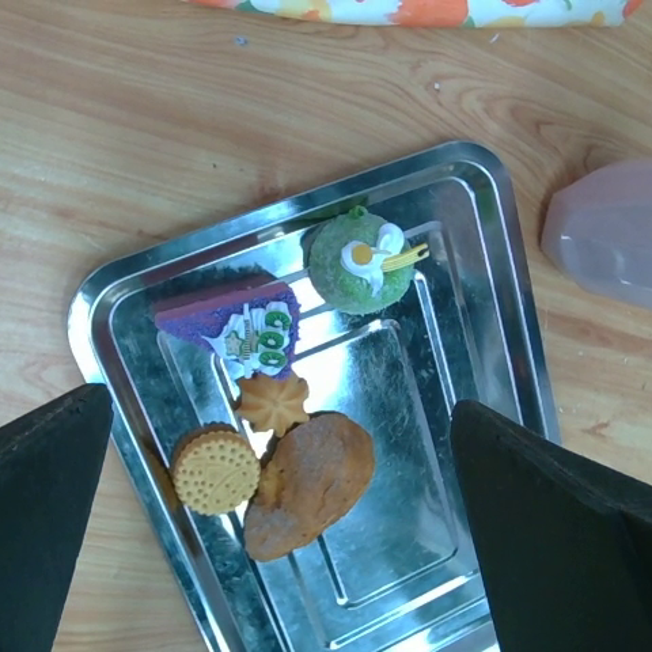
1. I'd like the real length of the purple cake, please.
Approx. 69 mm.
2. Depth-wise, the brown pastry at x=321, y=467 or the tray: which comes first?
The brown pastry.
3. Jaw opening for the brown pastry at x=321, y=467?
Approx. 52 mm.
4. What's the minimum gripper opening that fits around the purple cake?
Approx. 42 mm.
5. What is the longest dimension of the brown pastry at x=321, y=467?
Approx. 97 mm.
